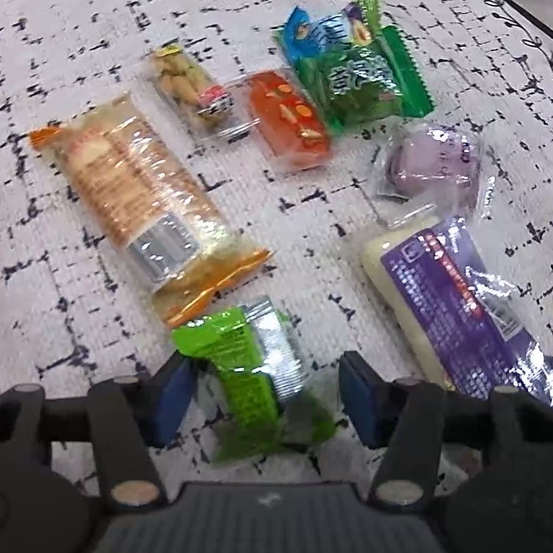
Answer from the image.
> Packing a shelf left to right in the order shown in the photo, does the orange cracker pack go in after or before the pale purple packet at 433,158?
before
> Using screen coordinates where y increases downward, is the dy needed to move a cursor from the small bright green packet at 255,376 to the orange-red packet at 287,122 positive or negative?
negative
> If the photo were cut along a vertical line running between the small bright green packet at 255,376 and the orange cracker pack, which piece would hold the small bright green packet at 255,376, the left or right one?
right
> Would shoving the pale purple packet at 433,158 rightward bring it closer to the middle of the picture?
no
